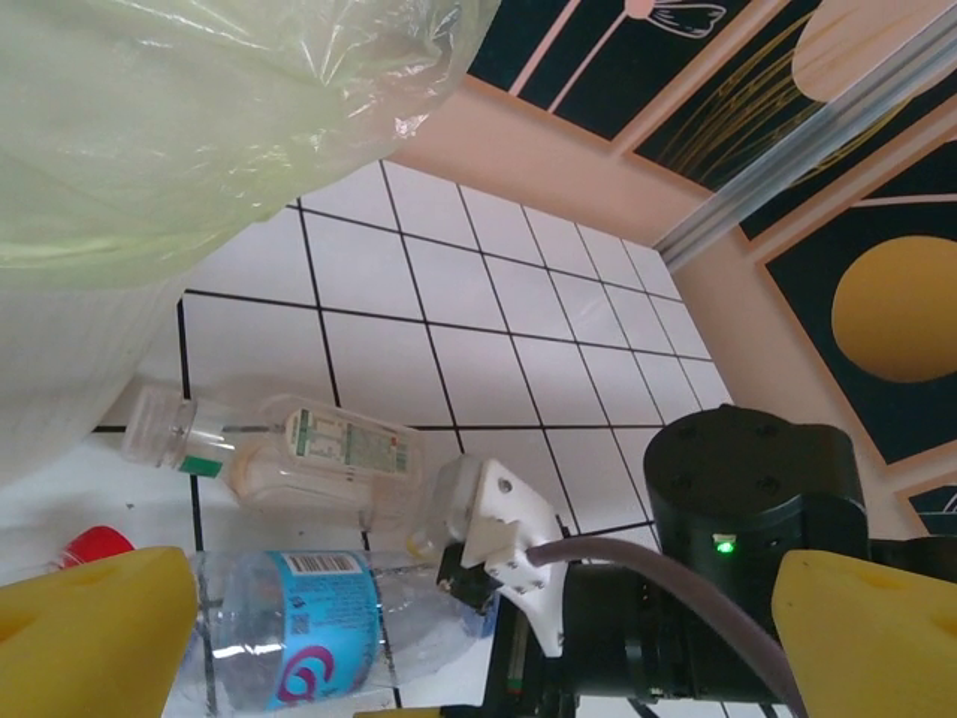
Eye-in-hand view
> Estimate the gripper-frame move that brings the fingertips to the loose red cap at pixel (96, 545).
It's 0.165 m left, 0.110 m down and 0.120 m forward in the gripper's frame.
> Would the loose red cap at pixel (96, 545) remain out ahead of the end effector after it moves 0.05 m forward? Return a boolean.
true
